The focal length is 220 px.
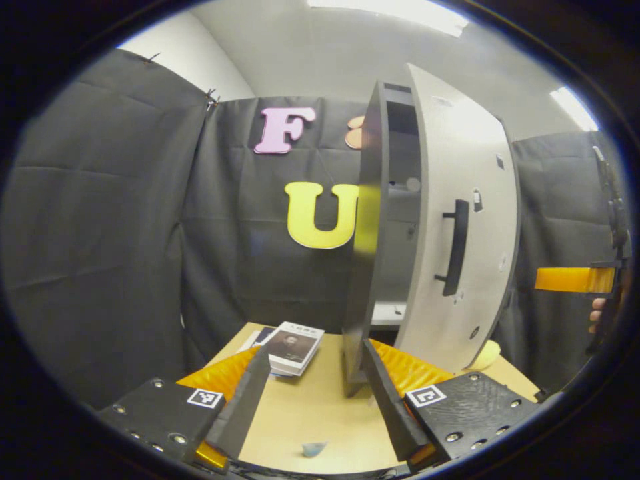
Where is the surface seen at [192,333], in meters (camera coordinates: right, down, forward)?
(-0.761, 0.637, 0.997)

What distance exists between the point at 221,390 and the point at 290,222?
99.1cm

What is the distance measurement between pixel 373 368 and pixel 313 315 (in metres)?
1.019

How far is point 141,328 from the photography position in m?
0.645

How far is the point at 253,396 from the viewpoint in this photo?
0.098m

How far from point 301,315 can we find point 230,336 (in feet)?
1.489

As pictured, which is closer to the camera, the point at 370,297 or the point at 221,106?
the point at 370,297

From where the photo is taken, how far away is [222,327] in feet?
3.375

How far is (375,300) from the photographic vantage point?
45.9cm

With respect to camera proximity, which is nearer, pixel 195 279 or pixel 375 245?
pixel 375 245

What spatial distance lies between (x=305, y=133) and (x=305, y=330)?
3.691ft

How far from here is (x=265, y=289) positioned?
105.5 centimetres

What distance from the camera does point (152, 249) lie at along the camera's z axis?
2.547 feet

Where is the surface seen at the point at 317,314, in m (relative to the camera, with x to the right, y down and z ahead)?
(-0.010, 0.449, 1.074)

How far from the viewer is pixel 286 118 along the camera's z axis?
103.9cm

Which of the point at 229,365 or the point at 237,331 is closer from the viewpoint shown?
the point at 229,365

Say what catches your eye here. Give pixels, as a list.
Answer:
- dark handle (455, 248)
- small bluish scrap (311, 448)
- cabinet (369, 220)
- table (315, 417)

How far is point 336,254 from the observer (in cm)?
106.1
